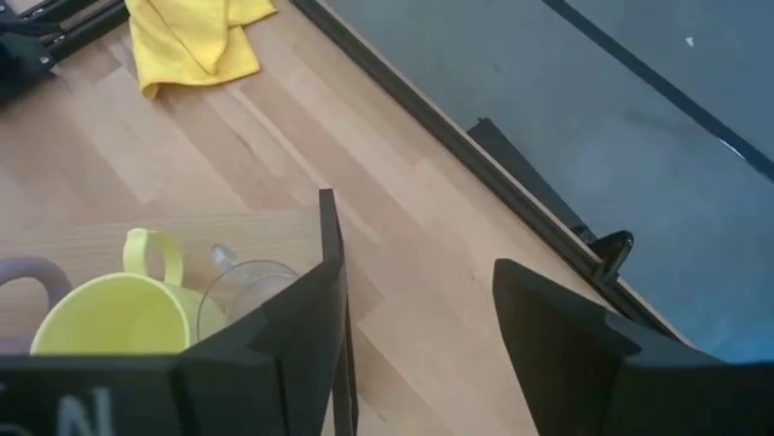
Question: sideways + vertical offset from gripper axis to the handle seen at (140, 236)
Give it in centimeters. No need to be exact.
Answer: Left 17 centimetres; down 4 centimetres.

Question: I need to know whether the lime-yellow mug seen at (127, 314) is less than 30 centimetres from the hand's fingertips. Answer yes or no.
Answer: Yes.

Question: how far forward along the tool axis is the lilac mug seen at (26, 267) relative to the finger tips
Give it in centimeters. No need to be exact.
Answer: ~13 centimetres.

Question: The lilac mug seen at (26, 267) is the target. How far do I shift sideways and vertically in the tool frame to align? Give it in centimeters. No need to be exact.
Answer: Left 25 centimetres; down 6 centimetres.

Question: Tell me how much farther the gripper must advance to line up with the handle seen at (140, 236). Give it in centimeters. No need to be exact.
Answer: ~14 centimetres.

